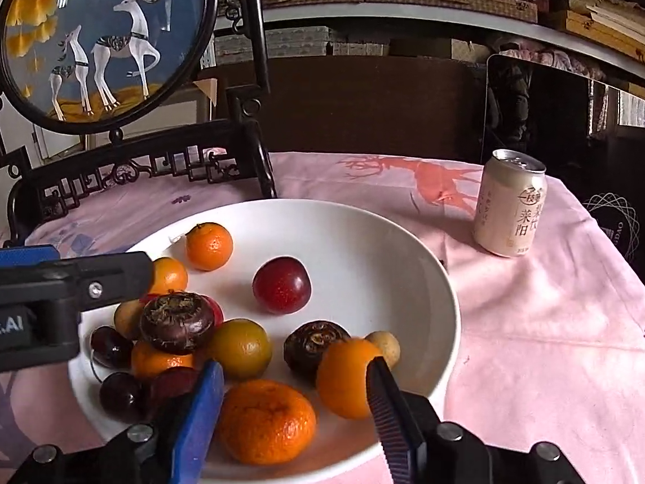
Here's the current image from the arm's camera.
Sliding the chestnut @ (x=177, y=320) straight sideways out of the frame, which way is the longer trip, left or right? Right.
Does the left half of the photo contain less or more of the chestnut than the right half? More.
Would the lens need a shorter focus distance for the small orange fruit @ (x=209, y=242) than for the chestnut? No.
